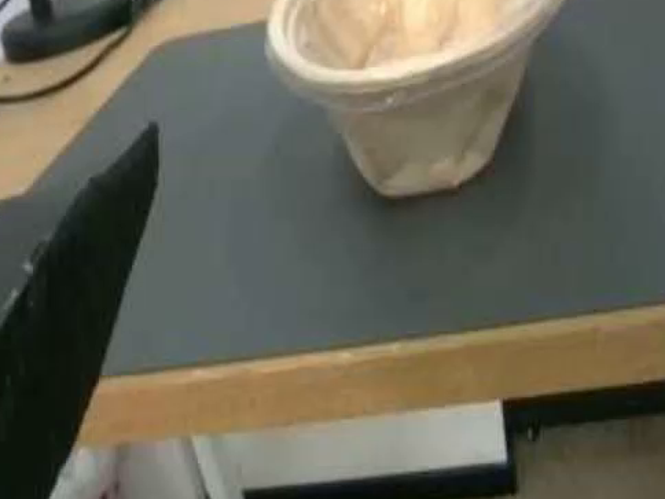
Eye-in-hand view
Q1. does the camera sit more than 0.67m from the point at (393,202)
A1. Nope.

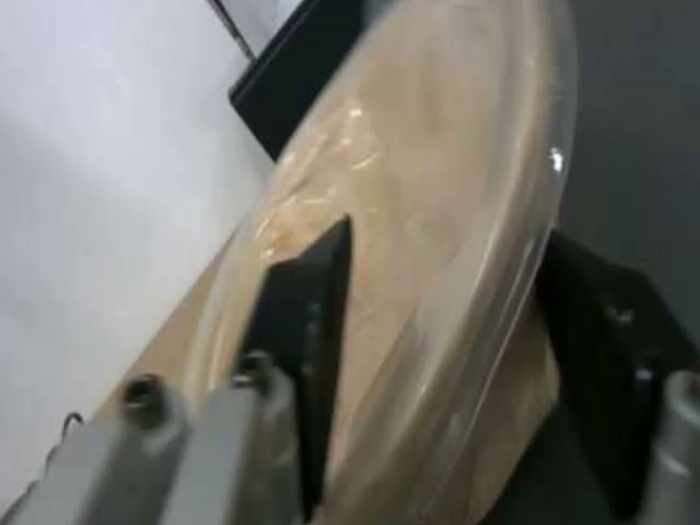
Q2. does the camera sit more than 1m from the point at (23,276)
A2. Nope.

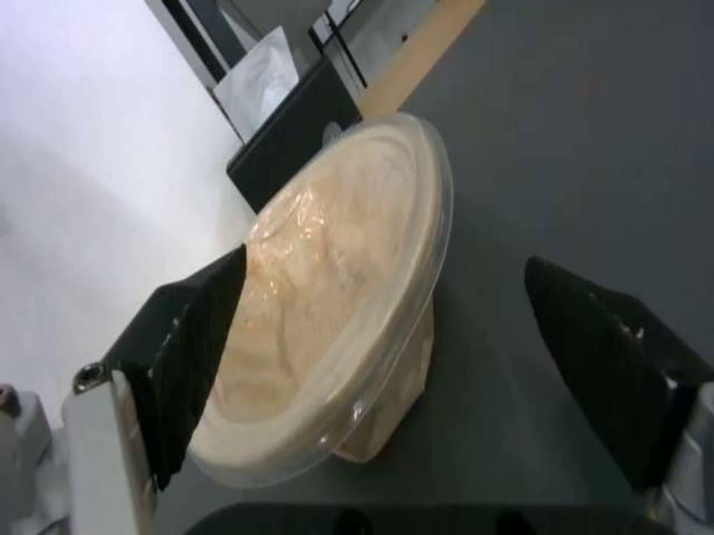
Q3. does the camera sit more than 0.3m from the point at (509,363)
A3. Nope.

